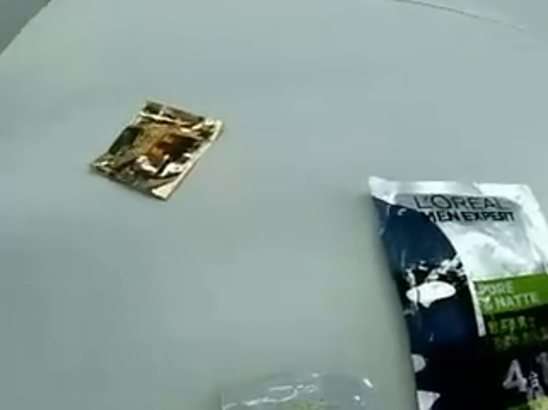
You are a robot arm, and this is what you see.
Please report the distance between the lens and the point at column 531, row 35.
a: 341.6 centimetres b: 168.0 centimetres c: 40.6 centimetres d: 82.6 centimetres
c
The point at column 98, row 202 closer than the point at column 157, row 87?
a: Yes b: No
a
State how much farther from the camera the point at column 460, row 156 is than the point at column 29, row 294.
a: 8.5 centimetres b: 5.6 centimetres c: 2.5 centimetres d: 3.7 centimetres
b
For my depth test, please say which of the point at column 480, row 122 and the point at column 287, row 222 is the farther object.
a: the point at column 287, row 222 b: the point at column 480, row 122
b
how far the point at column 157, row 87 from the point at column 287, row 222
a: 15.8 centimetres b: 9.7 centimetres c: 42.5 centimetres d: 25.9 centimetres
a
